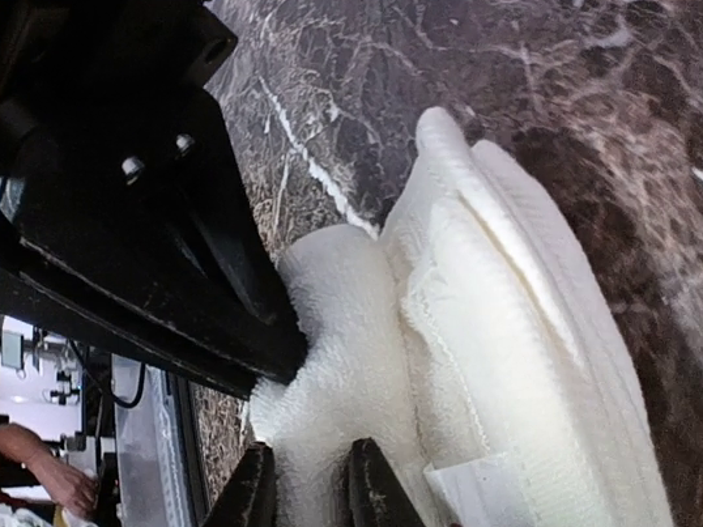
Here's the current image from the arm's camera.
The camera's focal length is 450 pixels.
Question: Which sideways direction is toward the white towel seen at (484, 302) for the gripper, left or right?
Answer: Right.

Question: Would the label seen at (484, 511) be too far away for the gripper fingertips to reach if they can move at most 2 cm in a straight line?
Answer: Yes.

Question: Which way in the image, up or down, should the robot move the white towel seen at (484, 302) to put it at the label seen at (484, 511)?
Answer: Down.

